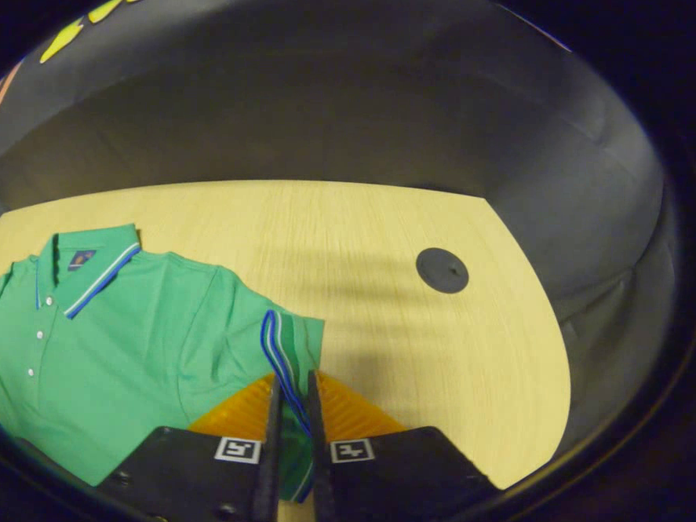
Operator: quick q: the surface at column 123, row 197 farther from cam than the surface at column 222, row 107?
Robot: Yes.
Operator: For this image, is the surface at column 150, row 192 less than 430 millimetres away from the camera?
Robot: Yes.
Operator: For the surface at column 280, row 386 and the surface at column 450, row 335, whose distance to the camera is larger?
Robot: The surface at column 450, row 335 is further away.
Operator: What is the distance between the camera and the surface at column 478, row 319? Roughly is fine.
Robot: Depth: 194 millimetres.
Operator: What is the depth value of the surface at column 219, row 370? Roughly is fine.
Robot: 134 millimetres or so.
